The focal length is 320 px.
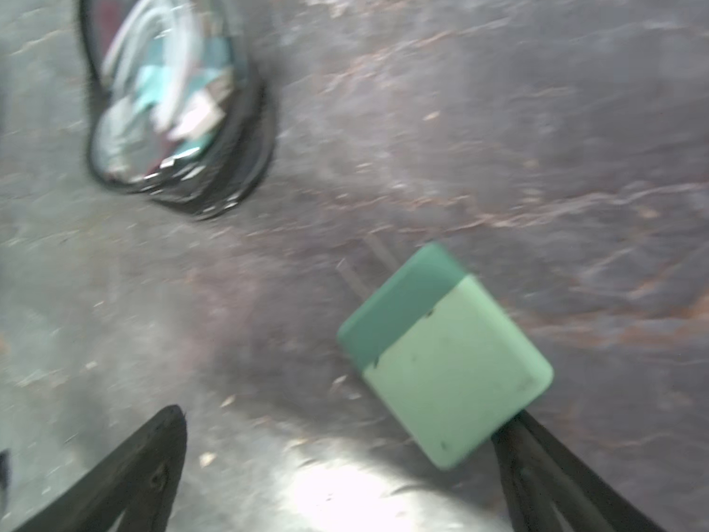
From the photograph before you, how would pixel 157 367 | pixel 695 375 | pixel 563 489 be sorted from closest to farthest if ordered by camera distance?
pixel 563 489 < pixel 695 375 < pixel 157 367

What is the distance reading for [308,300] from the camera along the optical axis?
0.416 feet

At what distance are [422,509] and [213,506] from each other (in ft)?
0.278

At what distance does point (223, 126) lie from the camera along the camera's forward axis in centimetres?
10.4

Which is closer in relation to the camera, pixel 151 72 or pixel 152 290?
pixel 151 72

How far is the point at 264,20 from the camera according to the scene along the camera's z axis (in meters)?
0.140

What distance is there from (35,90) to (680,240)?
0.317 metres

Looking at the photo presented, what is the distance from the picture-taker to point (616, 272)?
104mm

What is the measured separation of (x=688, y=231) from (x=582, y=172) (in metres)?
0.032

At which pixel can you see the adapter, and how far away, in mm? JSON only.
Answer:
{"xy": [447, 358], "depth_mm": 88}

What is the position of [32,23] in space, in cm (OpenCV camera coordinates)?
(-20.7, -14.5, 18.2)

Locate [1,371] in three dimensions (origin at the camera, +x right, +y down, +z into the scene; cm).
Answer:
(-19.7, 5.5, 16.6)

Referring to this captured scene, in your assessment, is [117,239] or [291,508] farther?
[117,239]

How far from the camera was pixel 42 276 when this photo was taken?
16.4 cm

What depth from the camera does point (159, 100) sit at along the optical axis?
105 mm

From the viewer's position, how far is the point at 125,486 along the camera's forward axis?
0.066m

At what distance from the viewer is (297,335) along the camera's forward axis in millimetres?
127

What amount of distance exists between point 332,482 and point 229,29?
6.11 inches
